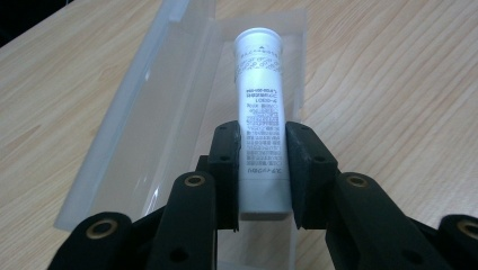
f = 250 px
what is distance of the white cylindrical tube to the camera
Round it. 4 in
